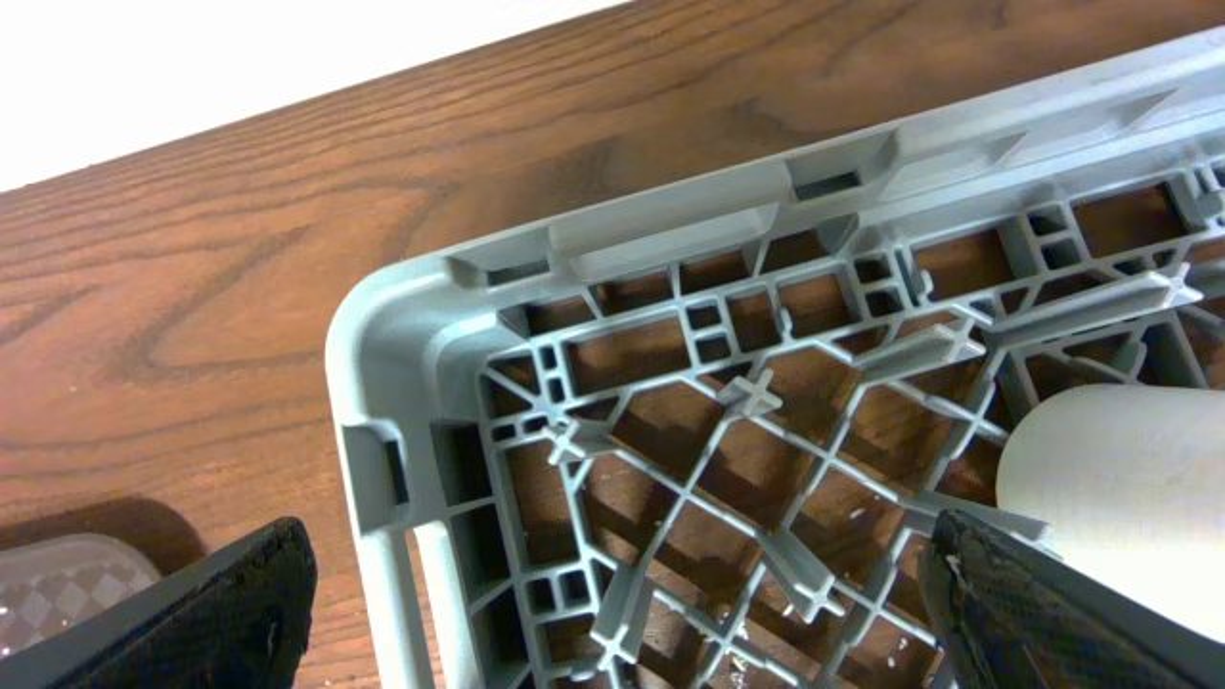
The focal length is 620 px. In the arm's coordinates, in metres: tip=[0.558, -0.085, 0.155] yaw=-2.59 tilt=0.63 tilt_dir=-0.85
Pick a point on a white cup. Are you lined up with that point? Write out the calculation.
White cup: at (1109, 460)
Where the gripper would land if lowered straight down: (655, 505)
Gap right in the image ≈ 0.125 m
Gap up in the image ≈ 0.017 m
Image right, in the arm's axes = (cos(yaw), sin(yaw)) = (cos(-2.59), sin(-2.59)) = (-0.852, -0.524)
Image up, in the arm's axes = (-sin(yaw), cos(yaw)) = (0.524, -0.852)
Move = gap right × image right + gap up × image up = 0.125 × (-0.852, -0.524) + 0.017 × (0.524, -0.852) = (-0.098, -0.080) m
Target = tip + move = (0.558, -0.085) + (-0.098, -0.080) = (0.460, -0.165) m
Distance to move = √((-0.098)² + (-0.080)²) = 0.127 m
Lined up (within 0.02 m)? 0.127 ≥ 0.02, so no
